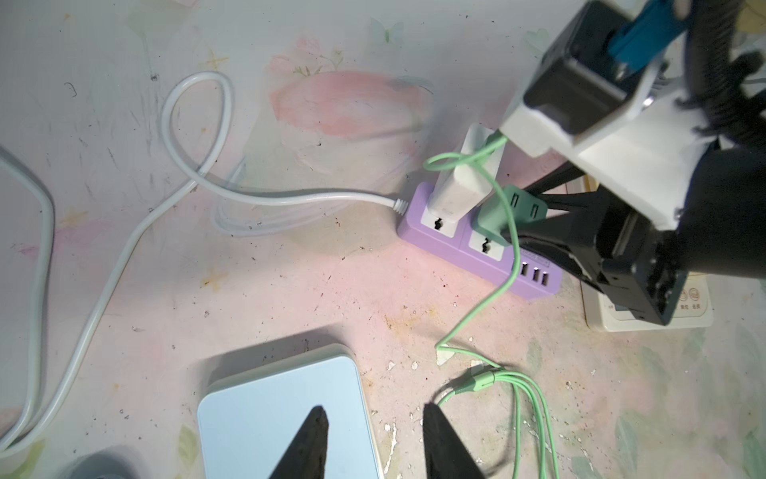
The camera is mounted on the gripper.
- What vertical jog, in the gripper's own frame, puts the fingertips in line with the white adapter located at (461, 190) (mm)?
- The up/down move of the end effector in its own frame that lines it up with the white adapter located at (461, 190) is 40 millimetres up.
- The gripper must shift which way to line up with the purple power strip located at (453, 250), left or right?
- Measured against the claw, the purple power strip located at (453, 250) lies right.
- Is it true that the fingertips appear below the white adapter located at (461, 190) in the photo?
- Yes.
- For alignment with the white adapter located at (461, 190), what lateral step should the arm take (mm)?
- In the left-right direction, the white adapter located at (461, 190) is displaced from the claw by 63 millimetres right.
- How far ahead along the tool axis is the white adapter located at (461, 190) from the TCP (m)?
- The axial distance from the jaws to the white adapter located at (461, 190) is 0.132 metres.
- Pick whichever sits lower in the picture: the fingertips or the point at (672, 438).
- The point at (672, 438) is lower in the picture.
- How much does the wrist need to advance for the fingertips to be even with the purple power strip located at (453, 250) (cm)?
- The fingertips would come level with the purple power strip located at (453, 250) after a forward move of 16.0 centimetres.
